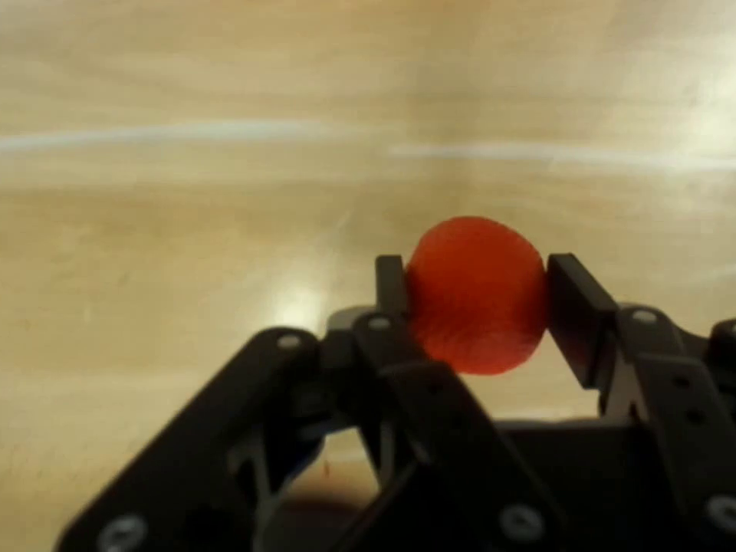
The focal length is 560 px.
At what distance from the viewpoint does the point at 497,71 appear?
0.179 meters

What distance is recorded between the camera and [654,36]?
16.9 centimetres

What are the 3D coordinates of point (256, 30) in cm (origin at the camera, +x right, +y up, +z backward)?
(-3.4, 7.6, -17.7)

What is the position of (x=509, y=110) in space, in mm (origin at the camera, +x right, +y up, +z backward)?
(48, 56, -187)

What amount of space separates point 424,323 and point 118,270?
137mm

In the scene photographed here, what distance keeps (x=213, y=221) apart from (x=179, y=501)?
0.147m

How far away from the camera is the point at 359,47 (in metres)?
0.177

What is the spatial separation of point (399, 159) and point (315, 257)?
50 mm

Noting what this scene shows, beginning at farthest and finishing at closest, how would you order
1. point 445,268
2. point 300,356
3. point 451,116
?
point 451,116 > point 445,268 > point 300,356

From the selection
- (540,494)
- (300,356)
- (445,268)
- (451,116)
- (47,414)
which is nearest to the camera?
(540,494)

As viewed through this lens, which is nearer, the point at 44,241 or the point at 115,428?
the point at 44,241

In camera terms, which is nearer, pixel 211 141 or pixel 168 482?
pixel 168 482

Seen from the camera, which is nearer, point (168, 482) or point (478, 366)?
point (168, 482)

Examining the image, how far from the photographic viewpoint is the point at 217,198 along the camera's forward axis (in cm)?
20.9

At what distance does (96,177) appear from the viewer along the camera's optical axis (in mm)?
208

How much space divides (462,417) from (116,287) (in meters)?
0.187

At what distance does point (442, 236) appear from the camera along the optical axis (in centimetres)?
15.9

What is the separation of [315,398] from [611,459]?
0.058 metres

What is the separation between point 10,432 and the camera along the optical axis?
277 millimetres

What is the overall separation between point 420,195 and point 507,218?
0.114ft

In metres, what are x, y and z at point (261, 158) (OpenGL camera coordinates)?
(-0.037, 0.041, -0.199)

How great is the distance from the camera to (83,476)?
29.0cm

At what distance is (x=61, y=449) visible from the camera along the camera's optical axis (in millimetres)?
280
